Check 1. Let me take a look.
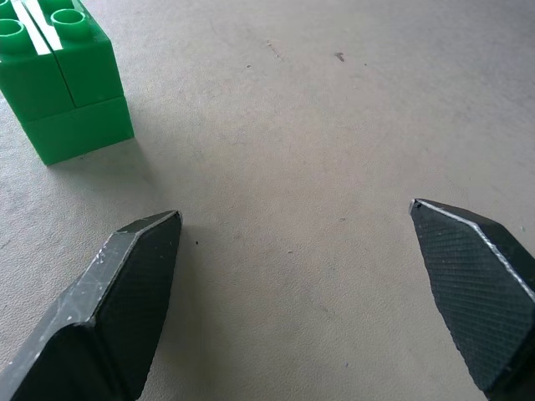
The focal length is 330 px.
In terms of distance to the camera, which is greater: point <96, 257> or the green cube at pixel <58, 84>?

green cube at pixel <58, 84>

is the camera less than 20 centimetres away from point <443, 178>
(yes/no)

Yes.

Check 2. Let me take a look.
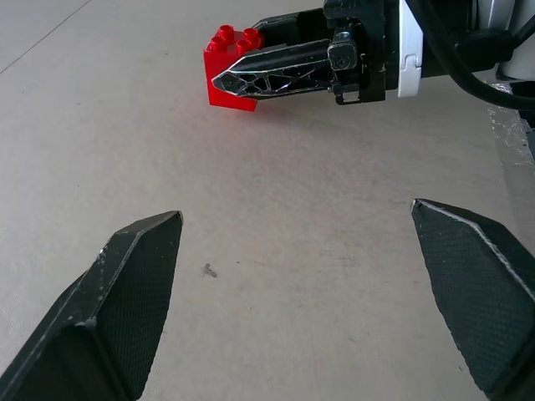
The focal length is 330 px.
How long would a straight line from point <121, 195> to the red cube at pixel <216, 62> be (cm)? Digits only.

9.7

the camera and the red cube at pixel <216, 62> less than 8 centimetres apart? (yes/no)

No.

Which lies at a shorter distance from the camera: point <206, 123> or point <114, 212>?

point <114, 212>

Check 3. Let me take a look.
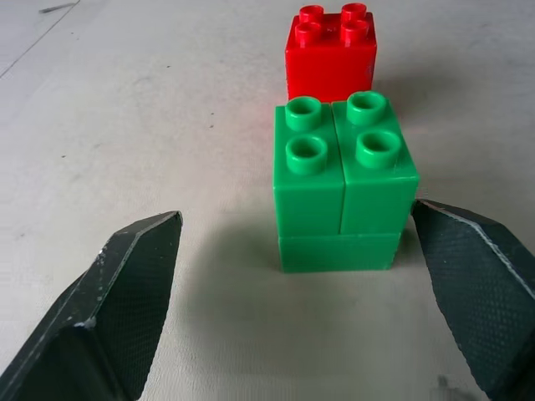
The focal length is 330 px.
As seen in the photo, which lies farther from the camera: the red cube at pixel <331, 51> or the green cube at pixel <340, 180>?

red cube

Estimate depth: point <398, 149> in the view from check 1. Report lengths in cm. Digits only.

14.1

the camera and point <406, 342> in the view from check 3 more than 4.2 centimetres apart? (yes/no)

Yes.

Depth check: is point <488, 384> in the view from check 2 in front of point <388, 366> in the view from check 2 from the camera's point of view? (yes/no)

Yes.

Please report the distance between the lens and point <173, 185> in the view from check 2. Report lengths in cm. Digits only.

19.8

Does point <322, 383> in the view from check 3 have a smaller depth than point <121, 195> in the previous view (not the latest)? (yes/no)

Yes.

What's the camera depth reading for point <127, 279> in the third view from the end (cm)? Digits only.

6.6

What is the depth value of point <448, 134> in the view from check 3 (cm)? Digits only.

13.0

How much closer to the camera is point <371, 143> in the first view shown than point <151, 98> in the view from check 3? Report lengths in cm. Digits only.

3.4

